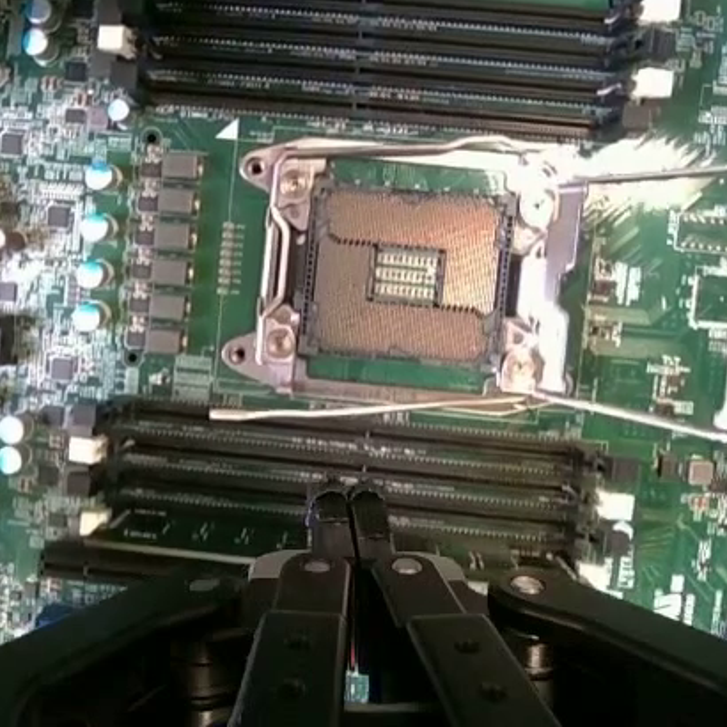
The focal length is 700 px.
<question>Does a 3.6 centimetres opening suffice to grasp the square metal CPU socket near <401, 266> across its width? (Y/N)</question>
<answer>N</answer>
